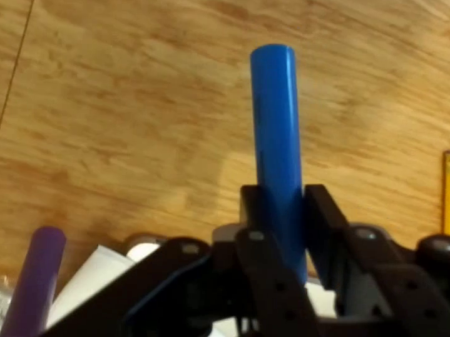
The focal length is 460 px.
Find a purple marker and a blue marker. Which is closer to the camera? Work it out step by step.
Purple marker: pixel (30, 295), depth: about 20.3 cm
Blue marker: pixel (275, 108), depth: about 16.9 cm
Compare the depths: 16.9 < 20.3
Answer: blue marker
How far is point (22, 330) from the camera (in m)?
0.184
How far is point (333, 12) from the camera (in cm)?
24.6
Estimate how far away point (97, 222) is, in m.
0.259
